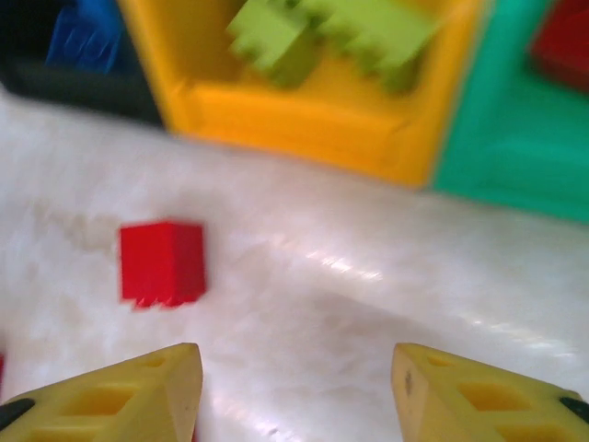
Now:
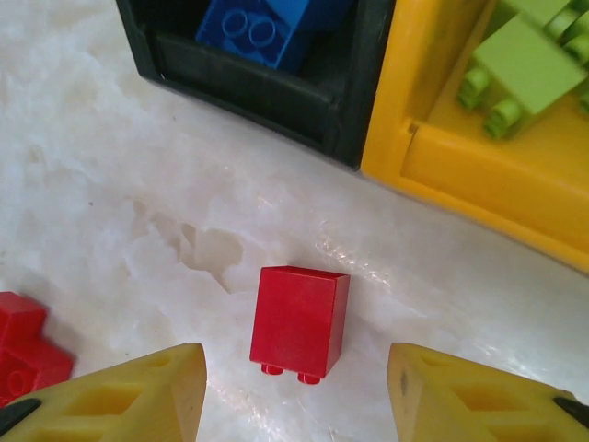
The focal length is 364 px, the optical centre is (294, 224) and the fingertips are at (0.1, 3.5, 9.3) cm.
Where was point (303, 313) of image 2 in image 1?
[157, 253]
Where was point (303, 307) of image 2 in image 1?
[157, 249]
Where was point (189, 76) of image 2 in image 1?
[43, 90]
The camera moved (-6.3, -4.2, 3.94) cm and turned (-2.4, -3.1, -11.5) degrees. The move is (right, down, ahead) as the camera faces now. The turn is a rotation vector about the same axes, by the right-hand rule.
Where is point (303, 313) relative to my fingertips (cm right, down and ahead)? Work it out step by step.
In image 1: (157, 253)
Lens distortion: small
Without the rotation = (157, 253) rotated by (2.4, 3.1, 11.5) degrees = (178, 212)
Shift in x = 178 - 303 = -125 px
Pixels from centre = 178 - 294 = -116 px
Depth = (focal length · move right - pixels from centre · move ahead) / shift = (364 · (-6.3) - (-116) · 3.94) / (-125) = (-2293.2 - (-457.04)) / (-125) = -1836.16 / (-125) = 14.7 cm
Right of the camera = (x - centre x) · depth / focal length = (303 - 294) · 14.7 / 364 = 0.4 cm
Down from the camera = (y - centre y) · depth / focal length = (313 - 224) · 14.7 / 364 = 3.6 cm
Offset = (right, down, depth) - fingertips = (0.4, 3.6, 14.7) - (0.1, 3.5, 9.3) = (0.3, 0.1, 5.4) cm
Between the fingers? no
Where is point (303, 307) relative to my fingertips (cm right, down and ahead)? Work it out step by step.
In image 1: (157, 249)
Lens distortion: small
Without the rotation = (157, 249) rotated by (2.4, 3.1, 11.5) degrees = (178, 208)
Shift in x = 178 - 303 = -125 px
Pixels from centre = 178 - 294 = -116 px
Depth = (focal length · move right - pixels from centre · move ahead) / shift = (364 · (-6.3) - (-116) · 3.94) / (-125) = (-2293.2 - (-457.04)) / (-125) = -1836.16 / (-125) = 14.7 cm
Right of the camera = (x - centre x) · depth / focal length = (303 - 294) · 14.7 / 364 = 0.4 cm
Down from the camera = (y - centre y) · depth / focal length = (307 - 224) · 14.7 / 364 = 3.4 cm
Offset = (right, down, depth) - fingertips = (0.4, 3.4, 14.7) - (0.1, 3.5, 9.3) = (0.3, -0.1, 5.4) cm
Between the fingers? no
